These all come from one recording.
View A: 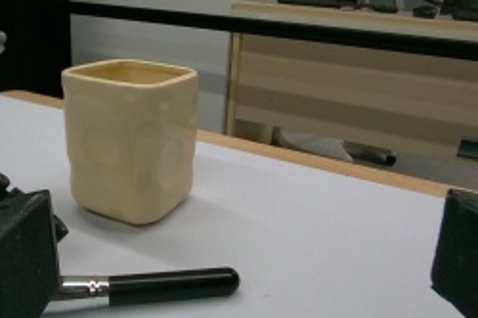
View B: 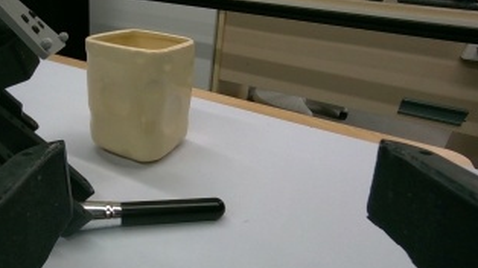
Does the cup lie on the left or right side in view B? left
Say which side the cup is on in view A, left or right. left
